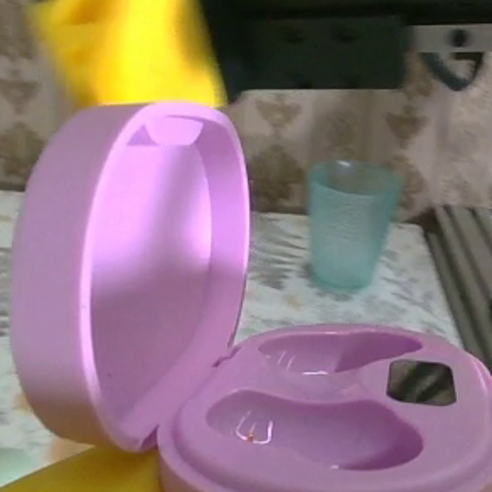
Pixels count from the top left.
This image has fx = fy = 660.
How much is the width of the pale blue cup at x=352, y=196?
6.6 cm.
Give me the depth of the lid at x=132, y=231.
8.3 cm.
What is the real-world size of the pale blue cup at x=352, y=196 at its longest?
11.1 cm.
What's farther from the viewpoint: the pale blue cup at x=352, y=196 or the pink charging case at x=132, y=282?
The pale blue cup.
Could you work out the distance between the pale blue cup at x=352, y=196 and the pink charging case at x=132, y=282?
44.3 cm.
